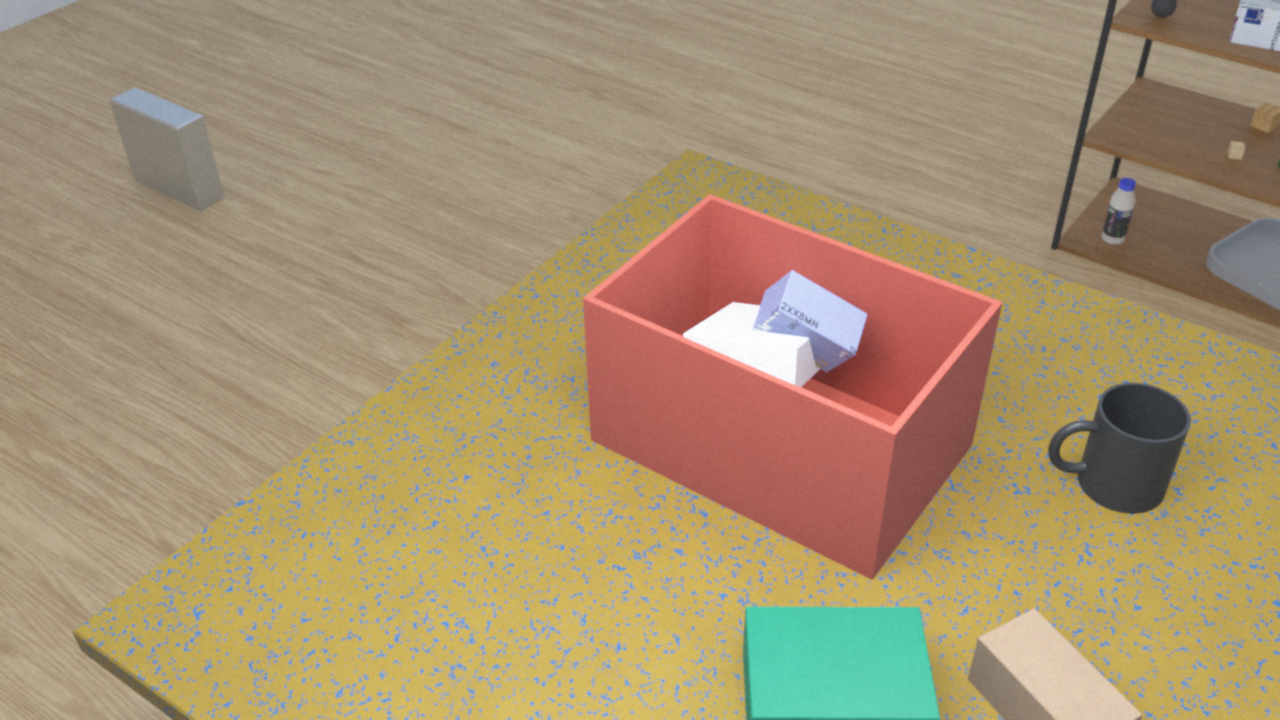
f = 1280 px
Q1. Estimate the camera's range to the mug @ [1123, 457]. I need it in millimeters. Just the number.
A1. 1100

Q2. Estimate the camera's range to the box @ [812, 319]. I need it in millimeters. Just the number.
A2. 1107

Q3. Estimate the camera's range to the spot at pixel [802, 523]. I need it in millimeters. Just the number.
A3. 1097

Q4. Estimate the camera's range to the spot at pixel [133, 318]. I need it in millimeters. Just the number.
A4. 2454

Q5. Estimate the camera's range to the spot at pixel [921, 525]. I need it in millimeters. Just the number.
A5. 1129

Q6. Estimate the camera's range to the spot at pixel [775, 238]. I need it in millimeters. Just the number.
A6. 1203

